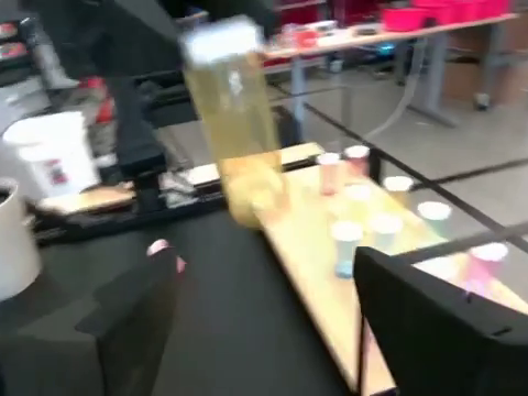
Q: I'm teleoperating. How do I nudge the gripper in its own frame to get to the yellow bottle at pixel (222, 45)?
A: Left 13 mm, up 62 mm, forward 18 mm
